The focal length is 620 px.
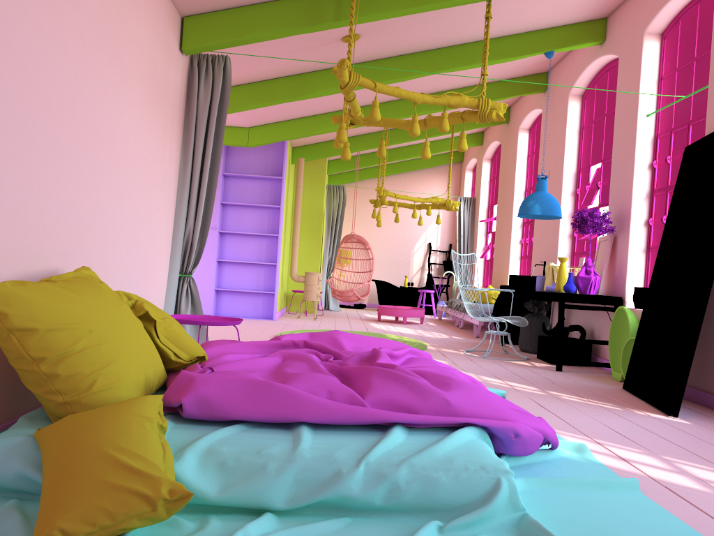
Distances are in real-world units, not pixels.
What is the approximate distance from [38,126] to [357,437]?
6.74 feet

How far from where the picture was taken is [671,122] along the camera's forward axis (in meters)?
6.21

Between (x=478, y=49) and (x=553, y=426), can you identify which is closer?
(x=553, y=426)

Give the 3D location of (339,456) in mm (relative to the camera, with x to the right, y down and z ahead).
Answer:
(-64, 677, 2306)

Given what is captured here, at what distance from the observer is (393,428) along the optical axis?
2559 millimetres

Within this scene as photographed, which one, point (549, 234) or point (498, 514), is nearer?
point (498, 514)

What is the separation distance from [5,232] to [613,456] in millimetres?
3182

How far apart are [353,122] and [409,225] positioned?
9.33 metres

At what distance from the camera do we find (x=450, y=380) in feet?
9.71

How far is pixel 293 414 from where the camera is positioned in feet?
8.26

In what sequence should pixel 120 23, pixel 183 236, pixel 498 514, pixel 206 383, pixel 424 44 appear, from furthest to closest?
pixel 424 44, pixel 183 236, pixel 120 23, pixel 206 383, pixel 498 514

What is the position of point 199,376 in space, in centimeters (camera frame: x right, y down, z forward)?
(-65, 42, 256)

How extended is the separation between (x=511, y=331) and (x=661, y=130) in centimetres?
344

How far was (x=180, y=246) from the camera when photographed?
17.8 ft

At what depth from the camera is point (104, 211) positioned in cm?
380

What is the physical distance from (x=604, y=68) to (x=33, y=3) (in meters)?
7.00

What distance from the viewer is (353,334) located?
4004mm

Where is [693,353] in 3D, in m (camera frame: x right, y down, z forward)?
(2.41, 0.56, 4.42)

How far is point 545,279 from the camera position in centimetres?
754

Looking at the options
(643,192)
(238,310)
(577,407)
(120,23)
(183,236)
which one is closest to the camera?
(120,23)

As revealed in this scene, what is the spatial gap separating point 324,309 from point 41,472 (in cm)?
1132

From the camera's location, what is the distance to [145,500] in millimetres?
1836

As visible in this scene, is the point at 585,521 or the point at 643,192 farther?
the point at 643,192
